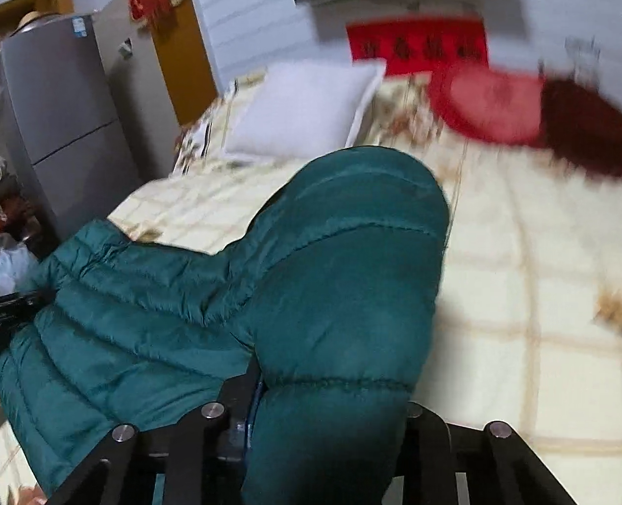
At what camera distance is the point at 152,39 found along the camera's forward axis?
3.652ft

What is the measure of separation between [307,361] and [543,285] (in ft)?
0.928

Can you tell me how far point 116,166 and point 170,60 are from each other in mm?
607

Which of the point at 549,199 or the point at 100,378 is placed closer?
the point at 100,378

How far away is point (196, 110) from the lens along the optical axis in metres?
1.308

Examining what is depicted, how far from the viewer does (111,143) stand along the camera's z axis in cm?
123.6

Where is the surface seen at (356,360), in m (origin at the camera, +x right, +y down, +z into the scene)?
(0.011, 0.025, 0.067)

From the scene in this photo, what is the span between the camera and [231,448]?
64 mm

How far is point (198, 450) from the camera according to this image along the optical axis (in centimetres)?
5.7

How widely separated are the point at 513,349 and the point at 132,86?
202.3 cm

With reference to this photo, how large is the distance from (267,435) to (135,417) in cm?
13.4

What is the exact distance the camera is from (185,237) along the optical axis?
49.8 centimetres

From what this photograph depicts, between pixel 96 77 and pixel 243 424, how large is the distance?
1.720 metres

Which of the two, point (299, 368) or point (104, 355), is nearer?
point (299, 368)

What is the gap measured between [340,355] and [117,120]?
1.712 meters

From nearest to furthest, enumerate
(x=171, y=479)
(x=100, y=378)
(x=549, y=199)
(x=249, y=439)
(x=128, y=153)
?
(x=171, y=479)
(x=249, y=439)
(x=100, y=378)
(x=549, y=199)
(x=128, y=153)

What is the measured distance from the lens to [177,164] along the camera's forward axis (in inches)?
40.33

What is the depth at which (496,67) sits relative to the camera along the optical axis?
70.5cm

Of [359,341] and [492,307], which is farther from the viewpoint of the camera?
[492,307]

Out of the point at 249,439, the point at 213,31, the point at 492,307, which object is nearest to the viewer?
the point at 249,439

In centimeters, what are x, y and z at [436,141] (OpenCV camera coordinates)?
(36.3, -32.6, 78.7)

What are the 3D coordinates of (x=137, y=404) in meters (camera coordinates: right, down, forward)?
(-0.107, 0.092, 0.146)

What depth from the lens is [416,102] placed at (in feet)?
2.755
